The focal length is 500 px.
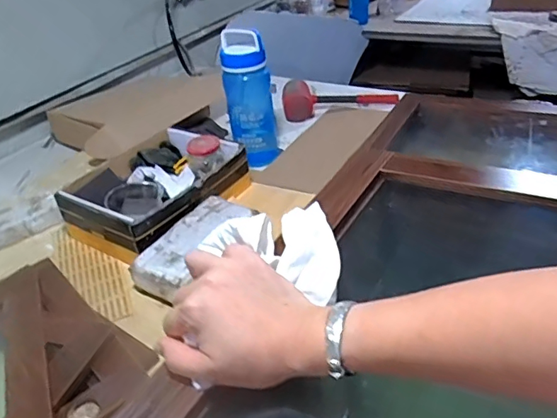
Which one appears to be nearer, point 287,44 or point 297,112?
point 297,112

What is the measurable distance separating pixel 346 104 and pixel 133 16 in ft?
2.548

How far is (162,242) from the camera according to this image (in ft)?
2.605

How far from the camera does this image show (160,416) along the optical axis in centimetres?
33.5

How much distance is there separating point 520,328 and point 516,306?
11mm

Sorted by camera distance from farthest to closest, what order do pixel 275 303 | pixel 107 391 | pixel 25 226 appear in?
pixel 25 226, pixel 107 391, pixel 275 303

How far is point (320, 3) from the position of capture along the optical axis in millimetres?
2218

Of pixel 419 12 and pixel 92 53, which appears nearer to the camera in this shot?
pixel 92 53

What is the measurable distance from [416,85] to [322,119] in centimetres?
99.8

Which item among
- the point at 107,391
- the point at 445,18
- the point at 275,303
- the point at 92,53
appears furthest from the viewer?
the point at 445,18

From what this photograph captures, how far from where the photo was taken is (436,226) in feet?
1.790

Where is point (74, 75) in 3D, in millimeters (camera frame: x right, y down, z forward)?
(-641, -420, 1556)

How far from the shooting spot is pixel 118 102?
1310 mm

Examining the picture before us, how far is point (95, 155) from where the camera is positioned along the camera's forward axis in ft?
3.744

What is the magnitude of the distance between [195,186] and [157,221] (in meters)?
0.092

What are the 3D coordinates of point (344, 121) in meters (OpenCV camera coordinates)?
(0.177, -0.235, 1.335)

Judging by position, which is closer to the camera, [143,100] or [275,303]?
[275,303]

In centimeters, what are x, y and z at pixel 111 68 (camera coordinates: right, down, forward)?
(-54.4, -45.7, 161.8)

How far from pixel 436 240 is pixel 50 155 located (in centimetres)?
111.8

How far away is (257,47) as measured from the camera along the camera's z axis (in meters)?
1.014

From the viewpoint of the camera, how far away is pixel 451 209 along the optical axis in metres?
0.535

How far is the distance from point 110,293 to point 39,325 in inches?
5.61

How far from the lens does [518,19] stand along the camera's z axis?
1.819m
